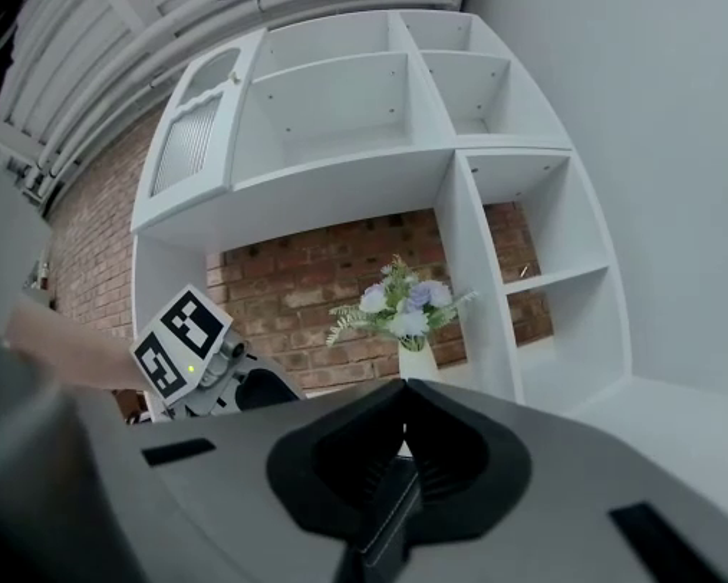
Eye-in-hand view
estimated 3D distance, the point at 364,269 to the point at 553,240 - 50.0 cm
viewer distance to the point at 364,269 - 60.9 cm
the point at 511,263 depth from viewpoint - 55.0 cm
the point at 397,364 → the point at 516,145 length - 58.4 cm
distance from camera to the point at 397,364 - 58.0 cm
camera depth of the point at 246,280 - 65.6 cm
